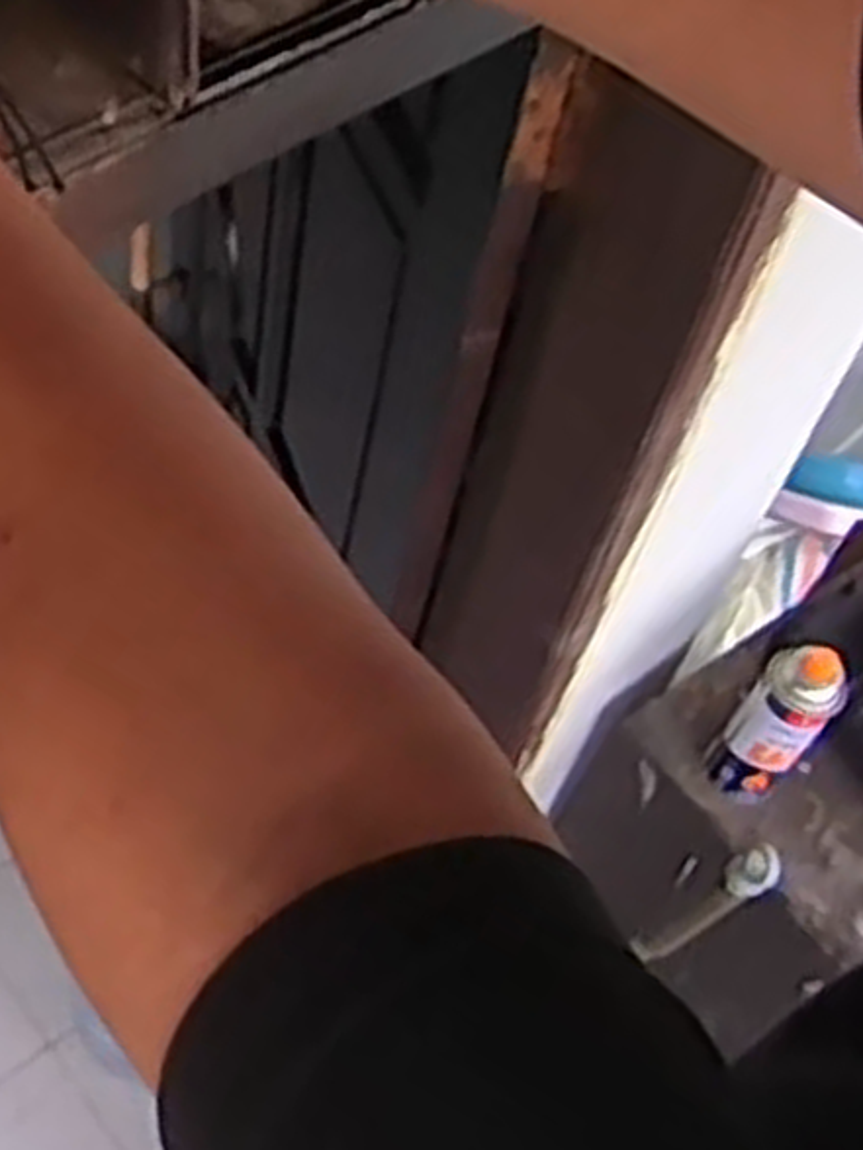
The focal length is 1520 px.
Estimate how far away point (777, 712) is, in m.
1.306
